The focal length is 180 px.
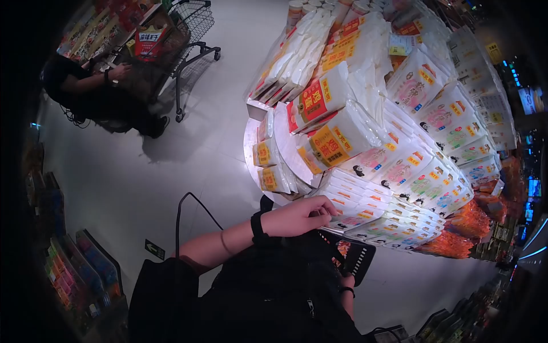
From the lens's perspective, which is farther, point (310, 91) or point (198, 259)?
point (310, 91)

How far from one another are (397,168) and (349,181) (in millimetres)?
187

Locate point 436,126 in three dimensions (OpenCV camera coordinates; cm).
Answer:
(49.4, -15.5, 41.2)

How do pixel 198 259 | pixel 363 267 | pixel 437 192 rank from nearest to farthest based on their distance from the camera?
1. pixel 198 259
2. pixel 437 192
3. pixel 363 267

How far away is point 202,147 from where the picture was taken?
148.2 centimetres

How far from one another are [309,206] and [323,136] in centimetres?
21.7

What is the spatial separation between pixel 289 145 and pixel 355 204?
0.306 meters

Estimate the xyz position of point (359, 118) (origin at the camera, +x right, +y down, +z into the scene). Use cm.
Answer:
(16.7, -12.6, 37.2)

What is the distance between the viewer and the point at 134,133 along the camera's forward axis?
1225mm

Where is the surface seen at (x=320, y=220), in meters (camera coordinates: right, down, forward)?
(0.067, 0.099, 0.352)

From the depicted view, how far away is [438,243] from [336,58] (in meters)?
1.095

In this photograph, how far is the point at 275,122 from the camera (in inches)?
24.25

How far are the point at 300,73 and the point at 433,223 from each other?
937 millimetres

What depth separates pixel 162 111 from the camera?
131.7 centimetres

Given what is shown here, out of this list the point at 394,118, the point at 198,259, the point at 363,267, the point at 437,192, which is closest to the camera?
the point at 198,259

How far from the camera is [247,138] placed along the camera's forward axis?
951 mm

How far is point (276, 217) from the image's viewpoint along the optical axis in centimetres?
34.0

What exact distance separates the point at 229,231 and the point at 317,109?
390 millimetres

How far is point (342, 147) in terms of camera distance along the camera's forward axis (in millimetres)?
445

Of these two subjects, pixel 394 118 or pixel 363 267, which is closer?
pixel 394 118

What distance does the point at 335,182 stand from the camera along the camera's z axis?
1.740 ft

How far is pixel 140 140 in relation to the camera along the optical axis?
50.50 inches

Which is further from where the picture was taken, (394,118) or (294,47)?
(294,47)
